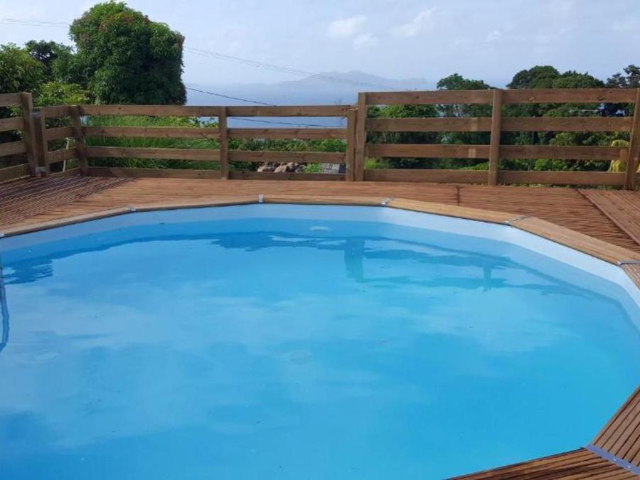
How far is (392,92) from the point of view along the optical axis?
749cm

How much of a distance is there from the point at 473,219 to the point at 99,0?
63.1 feet

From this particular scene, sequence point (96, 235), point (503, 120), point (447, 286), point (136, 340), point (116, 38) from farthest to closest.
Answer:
point (116, 38)
point (503, 120)
point (96, 235)
point (447, 286)
point (136, 340)

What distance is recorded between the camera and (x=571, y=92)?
23.5 feet

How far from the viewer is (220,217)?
6.92 metres

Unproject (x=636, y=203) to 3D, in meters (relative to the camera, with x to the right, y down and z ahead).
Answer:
(3.25, -0.38, 6.69)

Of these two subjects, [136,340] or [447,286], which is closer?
[136,340]

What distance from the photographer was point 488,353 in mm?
4170

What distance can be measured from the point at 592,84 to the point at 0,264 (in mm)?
30353

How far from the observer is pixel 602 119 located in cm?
707

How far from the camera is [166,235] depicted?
6595 mm

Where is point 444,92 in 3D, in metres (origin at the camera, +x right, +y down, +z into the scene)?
(1.44, -1.71, 7.50)

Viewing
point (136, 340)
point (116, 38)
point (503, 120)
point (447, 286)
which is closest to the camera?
point (136, 340)

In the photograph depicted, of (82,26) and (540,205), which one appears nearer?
(540,205)

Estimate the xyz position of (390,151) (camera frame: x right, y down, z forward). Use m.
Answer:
(0.85, -1.07, 7.87)

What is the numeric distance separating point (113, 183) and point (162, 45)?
13.2 metres

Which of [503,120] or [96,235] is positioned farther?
[503,120]

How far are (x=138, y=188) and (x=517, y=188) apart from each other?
178 inches

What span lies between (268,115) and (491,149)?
2.77 m

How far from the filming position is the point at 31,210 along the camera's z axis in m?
6.53

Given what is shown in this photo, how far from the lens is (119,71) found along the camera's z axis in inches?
779

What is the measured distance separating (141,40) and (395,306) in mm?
17490

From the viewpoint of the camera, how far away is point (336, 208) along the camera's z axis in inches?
272
